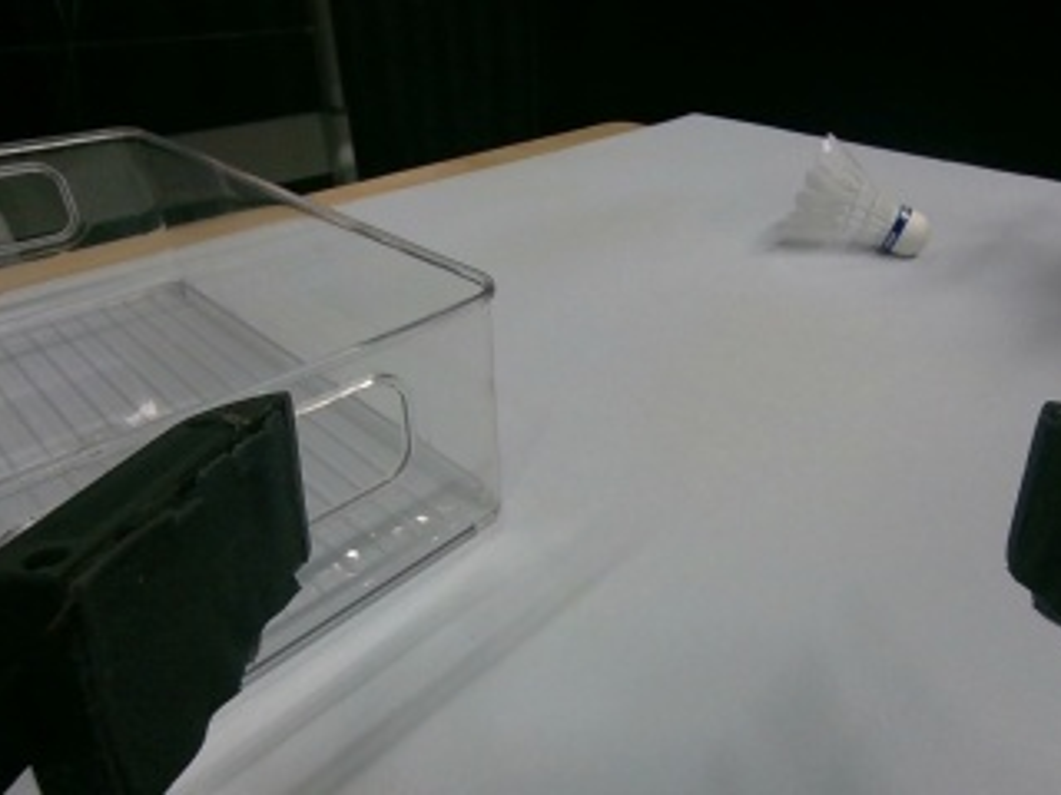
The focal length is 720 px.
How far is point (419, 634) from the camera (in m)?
0.189
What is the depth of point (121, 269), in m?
0.374
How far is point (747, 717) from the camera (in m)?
0.171
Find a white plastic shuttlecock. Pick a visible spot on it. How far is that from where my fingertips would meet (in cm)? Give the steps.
Where the fingertips would meet: at (651, 445), depth ~ 11.4 cm
White plastic shuttlecock: at (847, 210), depth ~ 41.4 cm
Forward = object depth - fingertip depth = 41.4 - 11.4 = 30.0 cm
Right of the fingertips ~ 13.8 cm
Down from the fingertips ~ -11.6 cm
Total distance = sqrt(forward**2 + right**2 + down**2) = sqrt(30.0**2 + 13.8**2 + (-11.6)**2) = 35.0 cm
